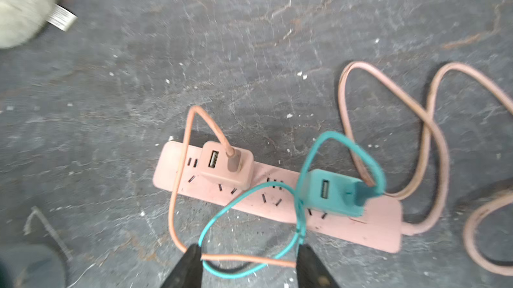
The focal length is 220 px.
**Question:** Would the test x > width / 2 evaluate to true for the teal plug? Answer in JSON.
**Answer:** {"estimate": "yes"}

**Question:** Camera's-eye view: which sideways move, left or right, would carry the gripper clear of the pink power strip? Answer in JSON.
**Answer:** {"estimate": "left"}

